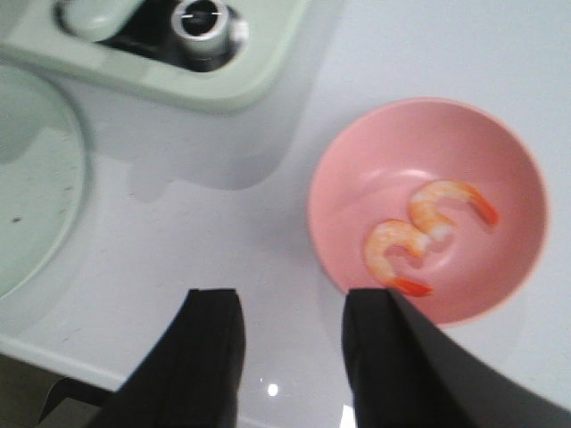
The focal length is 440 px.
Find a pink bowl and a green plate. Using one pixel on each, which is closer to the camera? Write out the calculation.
Pink bowl: pixel (415, 142), depth ≈ 29.6 cm
Green plate: pixel (42, 151), depth ≈ 33.5 cm
Comparison: 29.6 < 33.5
Closer to the camera: pink bowl
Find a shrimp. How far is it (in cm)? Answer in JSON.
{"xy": [391, 232], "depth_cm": 29.8}
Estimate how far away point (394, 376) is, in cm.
8.1
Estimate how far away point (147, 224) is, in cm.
32.3
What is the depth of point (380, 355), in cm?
8.7
